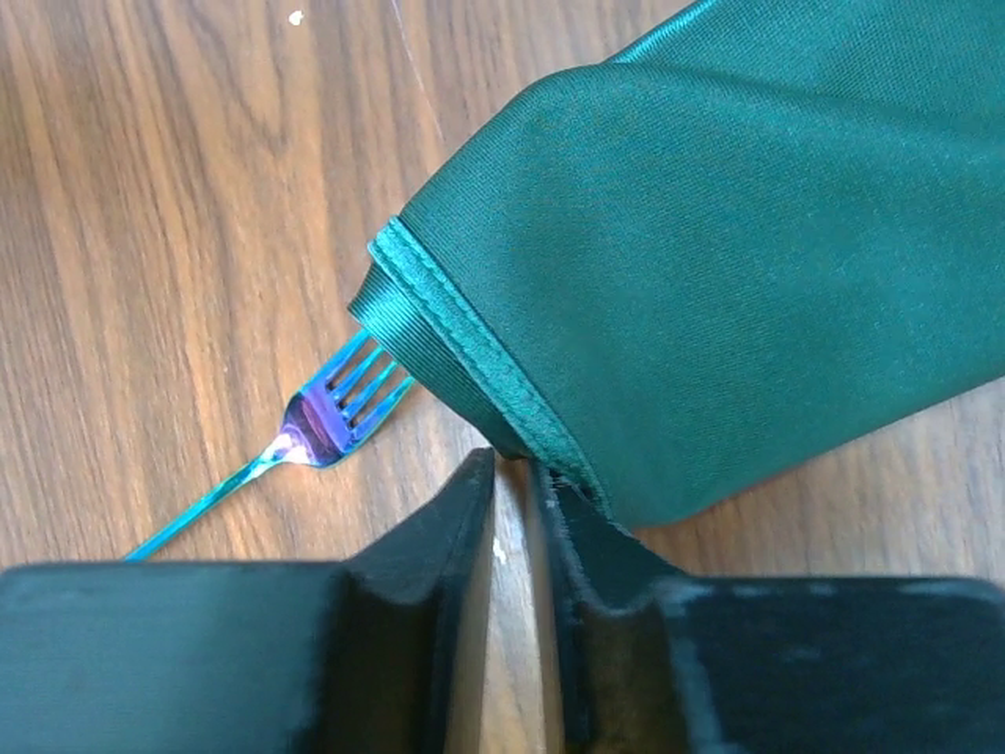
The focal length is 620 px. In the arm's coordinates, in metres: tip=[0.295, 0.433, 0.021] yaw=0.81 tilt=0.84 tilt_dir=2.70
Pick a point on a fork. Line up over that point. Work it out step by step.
Fork: at (325, 423)
Going straight down, the gripper lands at: (517, 456)
Error right in the picture ≈ -0.056 m
Error up in the picture ≈ 0.006 m
Picture right, in the arm's axes = (cos(yaw), sin(yaw)) = (cos(0.81), sin(0.81)) = (0.689, 0.724)
Picture up, in the arm's axes = (-sin(yaw), cos(yaw)) = (-0.724, 0.689)
Move = error right × picture right + error up × picture up = -0.056 × (0.689, 0.724) + 0.006 × (-0.724, 0.689) = (-0.043, -0.036) m
New position = tip + move = (0.295, 0.433) + (-0.043, -0.036) = (0.252, 0.397) m
Distance to move = √((-0.043)² + (-0.036)²) = 0.056 m
Lined up before moving (within 0.02 m)? 0.056 ≥ 0.02, so no
